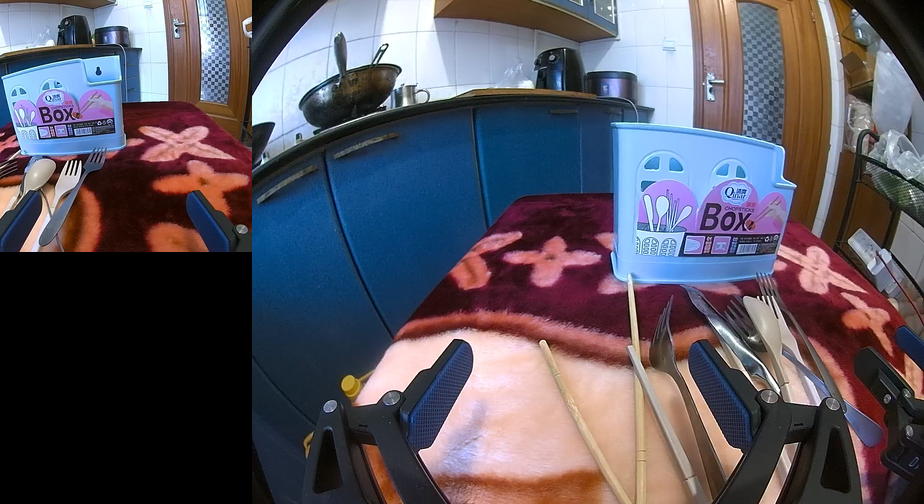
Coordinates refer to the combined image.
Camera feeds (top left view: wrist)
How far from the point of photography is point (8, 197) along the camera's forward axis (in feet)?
0.507

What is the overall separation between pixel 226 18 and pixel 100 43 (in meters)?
1.115

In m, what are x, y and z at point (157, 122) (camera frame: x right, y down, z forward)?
(0.065, -0.007, 0.366)

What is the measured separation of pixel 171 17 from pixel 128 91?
78.5 centimetres

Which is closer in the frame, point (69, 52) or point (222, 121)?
point (69, 52)

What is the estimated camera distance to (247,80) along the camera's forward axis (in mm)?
1162

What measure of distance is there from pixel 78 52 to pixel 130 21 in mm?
858

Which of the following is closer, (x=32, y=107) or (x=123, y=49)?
(x=32, y=107)

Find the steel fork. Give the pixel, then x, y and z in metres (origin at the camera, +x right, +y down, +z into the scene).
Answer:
(90, 166), at (-0.046, 0.051, 0.217)

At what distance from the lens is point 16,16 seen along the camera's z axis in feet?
3.147

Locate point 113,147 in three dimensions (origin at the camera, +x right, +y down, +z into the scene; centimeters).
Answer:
(-2.0, 3.4, 27.0)

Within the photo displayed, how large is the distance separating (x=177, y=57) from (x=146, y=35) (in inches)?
14.25

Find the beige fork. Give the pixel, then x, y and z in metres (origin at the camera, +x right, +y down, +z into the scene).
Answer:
[66, 180], at (-0.067, 0.062, 0.185)

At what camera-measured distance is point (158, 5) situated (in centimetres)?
131.0

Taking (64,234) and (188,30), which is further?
(188,30)

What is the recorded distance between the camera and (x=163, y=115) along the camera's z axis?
41.0cm

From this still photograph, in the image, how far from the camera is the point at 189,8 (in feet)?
3.840

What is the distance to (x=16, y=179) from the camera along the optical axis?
0.609ft

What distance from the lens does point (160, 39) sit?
56.80 inches
